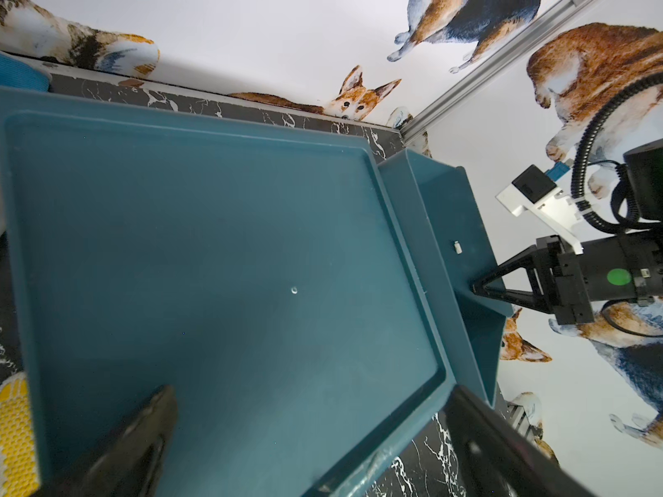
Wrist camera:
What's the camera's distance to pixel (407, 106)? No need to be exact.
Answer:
Around 71 centimetres
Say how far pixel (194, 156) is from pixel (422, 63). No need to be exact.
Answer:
Around 61 centimetres
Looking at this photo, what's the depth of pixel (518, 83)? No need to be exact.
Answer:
Around 63 centimetres
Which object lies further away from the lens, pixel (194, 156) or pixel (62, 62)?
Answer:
Pixel (62, 62)
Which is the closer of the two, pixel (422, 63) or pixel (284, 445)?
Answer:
Pixel (284, 445)
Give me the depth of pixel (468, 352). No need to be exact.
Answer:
Around 22 centimetres
